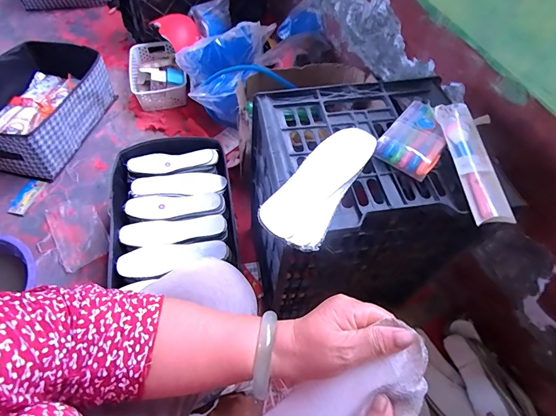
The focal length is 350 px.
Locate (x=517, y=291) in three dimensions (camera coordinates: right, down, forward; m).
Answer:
(0.455, 0.159, 0.710)

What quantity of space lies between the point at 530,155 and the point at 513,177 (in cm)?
4.9

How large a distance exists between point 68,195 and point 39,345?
2.809ft

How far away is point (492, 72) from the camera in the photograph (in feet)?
2.09

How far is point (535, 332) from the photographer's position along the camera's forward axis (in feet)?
2.27

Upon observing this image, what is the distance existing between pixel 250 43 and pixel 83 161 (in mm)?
658

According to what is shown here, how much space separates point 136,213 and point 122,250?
113mm

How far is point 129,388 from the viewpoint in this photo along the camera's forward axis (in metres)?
0.30

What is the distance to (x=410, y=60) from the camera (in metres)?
0.83

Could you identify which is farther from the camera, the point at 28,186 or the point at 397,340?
the point at 28,186

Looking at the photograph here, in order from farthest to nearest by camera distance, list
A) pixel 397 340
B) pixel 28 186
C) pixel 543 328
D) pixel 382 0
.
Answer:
pixel 28 186, pixel 382 0, pixel 543 328, pixel 397 340

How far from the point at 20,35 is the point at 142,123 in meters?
1.05

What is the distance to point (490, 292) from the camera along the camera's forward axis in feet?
2.68

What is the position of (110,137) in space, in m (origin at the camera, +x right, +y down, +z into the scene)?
(-0.591, -0.248, 1.163)

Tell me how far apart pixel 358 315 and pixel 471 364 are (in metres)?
0.61

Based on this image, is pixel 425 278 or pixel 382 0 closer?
pixel 425 278

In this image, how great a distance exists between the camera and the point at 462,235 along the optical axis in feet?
2.01

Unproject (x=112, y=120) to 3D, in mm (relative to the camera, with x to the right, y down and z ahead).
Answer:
(-594, -314, 1181)

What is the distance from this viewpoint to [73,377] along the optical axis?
11.48 inches

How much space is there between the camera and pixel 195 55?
3.271ft

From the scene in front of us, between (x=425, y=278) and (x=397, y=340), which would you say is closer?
(x=397, y=340)

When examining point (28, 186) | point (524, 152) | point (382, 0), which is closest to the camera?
point (524, 152)

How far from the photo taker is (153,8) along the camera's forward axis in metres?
1.25
